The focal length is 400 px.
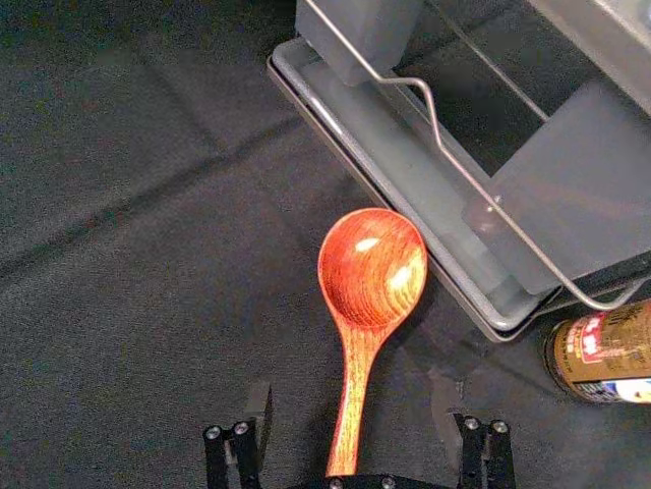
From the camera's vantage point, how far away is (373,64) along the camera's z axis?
0.753 feet

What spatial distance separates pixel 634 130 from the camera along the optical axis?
12.4 cm

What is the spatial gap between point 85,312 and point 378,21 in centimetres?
21.3

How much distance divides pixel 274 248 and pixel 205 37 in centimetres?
17.1

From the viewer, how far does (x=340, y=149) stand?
0.262 m

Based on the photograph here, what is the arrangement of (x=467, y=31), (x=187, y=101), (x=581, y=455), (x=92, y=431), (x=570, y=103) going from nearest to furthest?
(x=570, y=103)
(x=92, y=431)
(x=581, y=455)
(x=187, y=101)
(x=467, y=31)

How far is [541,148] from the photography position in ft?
0.505

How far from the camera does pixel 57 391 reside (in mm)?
195

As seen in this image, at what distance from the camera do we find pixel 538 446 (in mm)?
218

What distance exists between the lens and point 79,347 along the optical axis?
20.4 cm

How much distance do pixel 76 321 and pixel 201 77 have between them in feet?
0.576

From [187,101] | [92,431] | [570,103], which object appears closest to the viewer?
[570,103]

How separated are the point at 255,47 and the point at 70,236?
0.182 meters

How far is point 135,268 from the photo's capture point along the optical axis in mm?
222

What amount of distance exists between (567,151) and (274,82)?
0.203m

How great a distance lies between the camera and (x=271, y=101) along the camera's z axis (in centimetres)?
27.8

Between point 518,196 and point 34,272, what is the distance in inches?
9.75

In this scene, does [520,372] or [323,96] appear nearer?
[520,372]

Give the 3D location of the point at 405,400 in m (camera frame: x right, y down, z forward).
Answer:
(0.043, 0.084, 0.216)

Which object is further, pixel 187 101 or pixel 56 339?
pixel 187 101

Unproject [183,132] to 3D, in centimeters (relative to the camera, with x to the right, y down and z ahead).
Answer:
(-9.1, -7.3, 25.8)

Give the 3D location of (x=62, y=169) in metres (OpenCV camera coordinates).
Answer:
(-0.157, -0.045, 0.237)
